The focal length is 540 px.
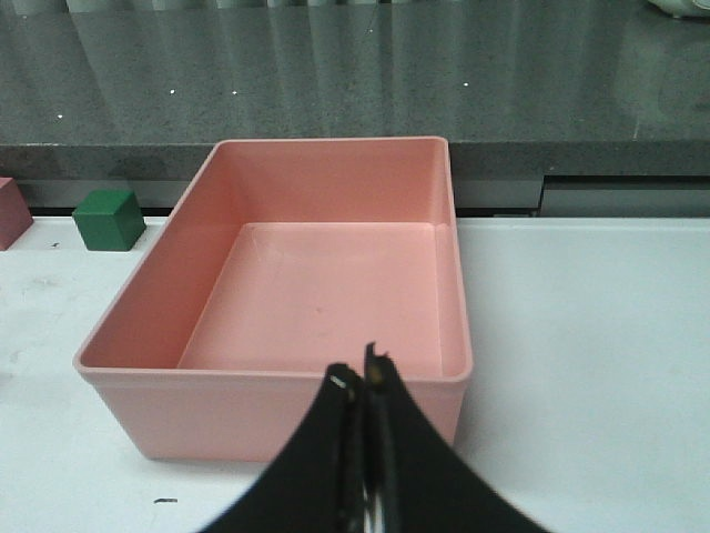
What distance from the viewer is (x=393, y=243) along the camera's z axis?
0.58m

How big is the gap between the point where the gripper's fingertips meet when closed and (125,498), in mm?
325

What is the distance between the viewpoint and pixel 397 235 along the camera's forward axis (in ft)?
1.93

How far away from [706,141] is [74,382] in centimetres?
61.5

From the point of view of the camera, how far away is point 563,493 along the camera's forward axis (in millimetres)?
355

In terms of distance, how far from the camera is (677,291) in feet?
1.64

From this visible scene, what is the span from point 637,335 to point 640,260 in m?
0.11

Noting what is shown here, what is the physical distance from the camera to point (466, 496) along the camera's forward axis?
0.07 m

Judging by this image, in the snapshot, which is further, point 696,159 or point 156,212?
point 156,212

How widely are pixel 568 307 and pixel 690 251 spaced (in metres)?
0.16

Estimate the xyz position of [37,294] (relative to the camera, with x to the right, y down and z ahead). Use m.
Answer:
(-0.315, 0.041, 0.552)

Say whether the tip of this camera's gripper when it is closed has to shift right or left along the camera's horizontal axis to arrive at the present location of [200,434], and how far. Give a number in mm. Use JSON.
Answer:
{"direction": "left", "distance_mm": 103}

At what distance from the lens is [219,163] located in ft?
1.83

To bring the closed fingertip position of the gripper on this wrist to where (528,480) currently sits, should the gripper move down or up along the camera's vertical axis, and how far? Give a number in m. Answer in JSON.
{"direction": "down", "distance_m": 0.117}

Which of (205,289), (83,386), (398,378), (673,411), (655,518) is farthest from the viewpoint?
(205,289)

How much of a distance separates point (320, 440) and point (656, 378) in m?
0.42

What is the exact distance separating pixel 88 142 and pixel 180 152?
0.11 m

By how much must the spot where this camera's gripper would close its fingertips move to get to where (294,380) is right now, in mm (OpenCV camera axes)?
(-36, 41, 198)

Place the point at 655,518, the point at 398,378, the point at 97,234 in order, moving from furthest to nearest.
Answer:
the point at 97,234 > the point at 655,518 > the point at 398,378

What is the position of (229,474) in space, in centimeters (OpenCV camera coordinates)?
(-8.4, 15.2, 37.9)

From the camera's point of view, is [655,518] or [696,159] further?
[696,159]

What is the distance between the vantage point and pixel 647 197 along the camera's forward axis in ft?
1.93

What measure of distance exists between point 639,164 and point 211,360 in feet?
1.49

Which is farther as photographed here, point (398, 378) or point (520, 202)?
point (520, 202)

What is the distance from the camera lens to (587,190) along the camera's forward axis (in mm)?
591

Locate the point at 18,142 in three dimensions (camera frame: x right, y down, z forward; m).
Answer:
(-0.374, -0.124, 0.619)

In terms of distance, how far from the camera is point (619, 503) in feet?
1.14
